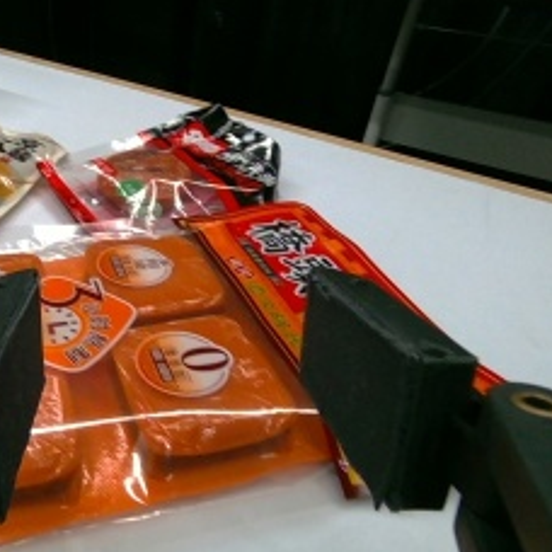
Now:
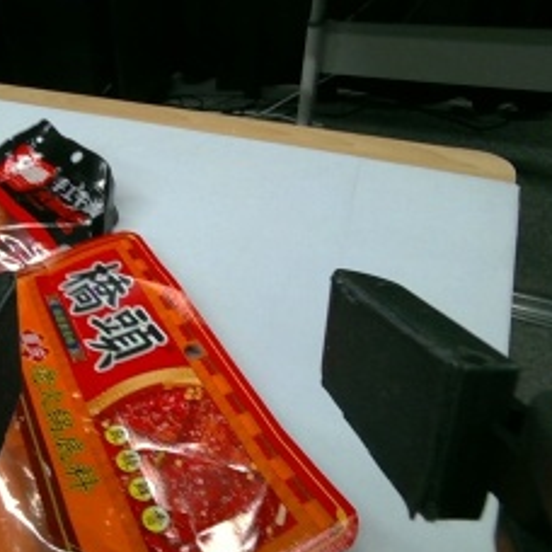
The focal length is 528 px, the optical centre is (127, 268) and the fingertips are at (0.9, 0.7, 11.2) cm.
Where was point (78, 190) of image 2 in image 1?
[251, 163]
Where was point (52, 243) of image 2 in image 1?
[229, 200]
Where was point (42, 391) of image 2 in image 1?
[259, 298]
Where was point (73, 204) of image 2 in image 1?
[248, 174]
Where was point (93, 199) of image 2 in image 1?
[266, 172]
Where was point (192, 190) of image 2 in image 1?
[338, 185]
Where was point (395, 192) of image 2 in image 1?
[526, 216]
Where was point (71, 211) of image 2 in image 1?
[247, 179]
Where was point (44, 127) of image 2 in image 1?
[216, 111]
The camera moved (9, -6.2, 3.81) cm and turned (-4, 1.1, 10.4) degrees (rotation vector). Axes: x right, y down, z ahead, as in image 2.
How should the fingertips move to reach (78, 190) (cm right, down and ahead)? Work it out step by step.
In image 1: (251, 163)
Lens distortion: small
Without the rotation = (251, 163) rotated by (4, -1.1, -10.4) degrees = (218, 105)
Parallax in x = 218 - 78 = 140 px
Pixels from centre = 218 - 127 = 91 px
Depth = (focal length * move right - pixels from centre * move ahead) / parallax = (528 * 9 - 91 * 3.81) / 140 = (4752 - 346.71) / 140 = 4405.29 / 140 = 31.5 cm
Right of the camera = (x - centre x) * depth / focal length = (78 - 127) * 31.5 / 528 = -2.9 cm
Down from the camera = (y - centre y) * depth / focal length = (190 - 268) * 31.5 / 528 = -4.7 cm
From the fingertips = (right, down, depth) - fingertips = (-2.9, -4.7, 31.5) - (0.9, 0.7, 11.2) = (-3.8, -5.4, 20.3) cm
Would the fingertips close on that exact spot? no
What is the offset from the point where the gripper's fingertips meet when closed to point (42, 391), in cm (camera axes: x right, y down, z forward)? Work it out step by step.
In image 1: (259, 298)
Lens distortion: small
Without the rotation = (259, 298) rotated by (4, -1.1, -10.4) degrees = (248, 238)
Parallax in x = 248 - 42 = 206 px
Pixels from centre = 248 - 127 = 121 px
Depth = (focal length * move right - pixels from centre * move ahead) / parallax = (528 * 9 - 121 * 3.81) / 206 = (4752 - 461.01) / 206 = 4290.99 / 206 = 20.8 cm
Right of the camera = (x - centre x) * depth / focal length = (42 - 127) * 20.8 / 528 = -3.3 cm
Down from the camera = (y - centre y) * depth / focal length = (391 - 268) * 20.8 / 528 = 4.8 cm
From the fingertips = (right, down, depth) - fingertips = (-3.3, 4.8, 20.8) - (0.9, 0.7, 11.2) = (-4.2, 4.1, 9.6) cm
Would the fingertips close on that exact spot? no
